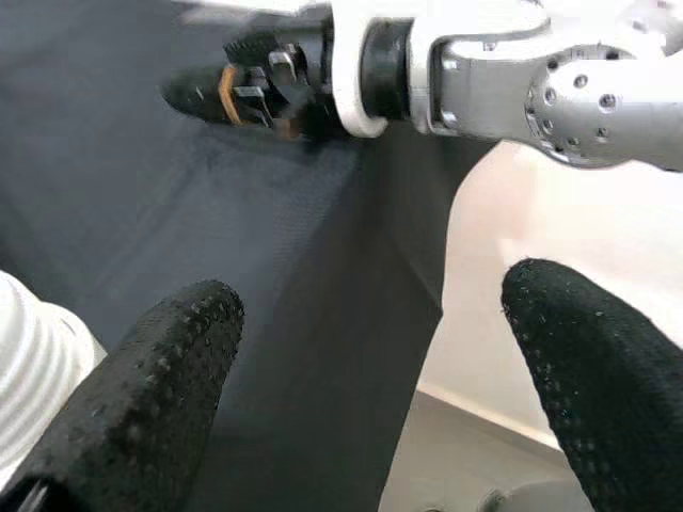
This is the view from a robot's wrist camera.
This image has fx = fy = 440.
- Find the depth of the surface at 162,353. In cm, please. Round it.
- 7 cm.
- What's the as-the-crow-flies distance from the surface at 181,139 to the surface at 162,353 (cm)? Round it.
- 26 cm.
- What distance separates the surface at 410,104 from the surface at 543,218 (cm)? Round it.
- 30 cm.
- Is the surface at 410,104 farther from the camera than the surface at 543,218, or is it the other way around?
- The surface at 543,218.
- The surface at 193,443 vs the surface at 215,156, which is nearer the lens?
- The surface at 193,443.
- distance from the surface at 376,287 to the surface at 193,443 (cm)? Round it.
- 20 cm.
